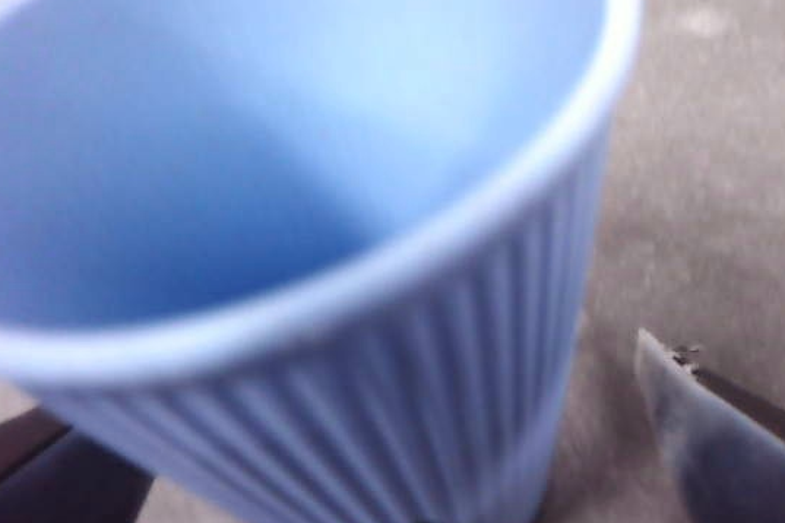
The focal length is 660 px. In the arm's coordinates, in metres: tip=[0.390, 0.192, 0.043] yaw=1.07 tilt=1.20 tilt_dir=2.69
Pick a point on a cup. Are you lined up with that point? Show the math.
Cup: at (303, 176)
Where the gripper would land if lowered straight down: (433, 432)
Error right in the image: about -0.019 m
Error up in the image: about 0.025 m
Image right, in the arm's axes = (cos(yaw), sin(yaw)) = (cos(1.07), sin(1.07)) = (0.480, 0.877)
Image up, in the arm's axes = (-sin(yaw), cos(yaw)) = (-0.877, 0.480)
Move = error right * image right + error up * image up = -0.019 * (0.480, 0.877) + 0.025 * (-0.877, 0.480) = (-0.031, -0.005) m
Goal = tip + move = (0.390, 0.192) + (-0.031, -0.005) = (0.359, 0.187) m
Length of the move = sqrt((-0.031)^2 + (-0.005)^2) = 0.031 m
Lined up (within 0.02 m)? 0.031 >= 0.02, so no
